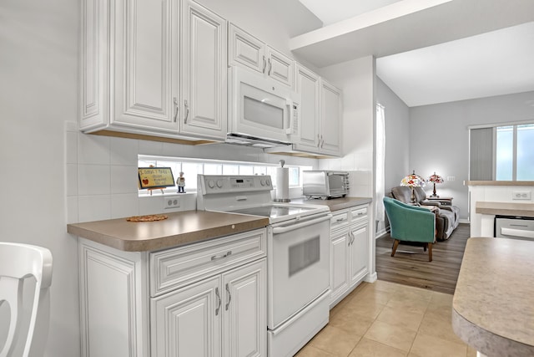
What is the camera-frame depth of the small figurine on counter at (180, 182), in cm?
199.7
